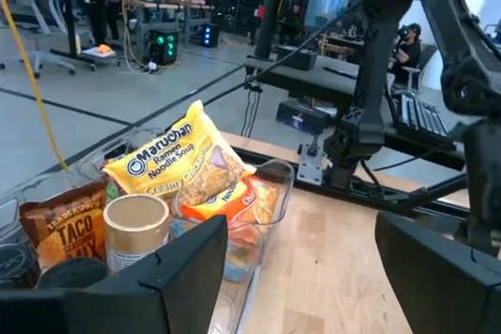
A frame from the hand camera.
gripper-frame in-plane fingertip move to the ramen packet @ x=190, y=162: 11cm to the left / 6cm down
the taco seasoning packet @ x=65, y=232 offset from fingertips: 21cm to the left / 10cm down / 15cm forward
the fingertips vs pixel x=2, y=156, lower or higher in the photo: lower
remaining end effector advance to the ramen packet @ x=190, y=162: 26cm
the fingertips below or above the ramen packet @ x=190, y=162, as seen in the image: below
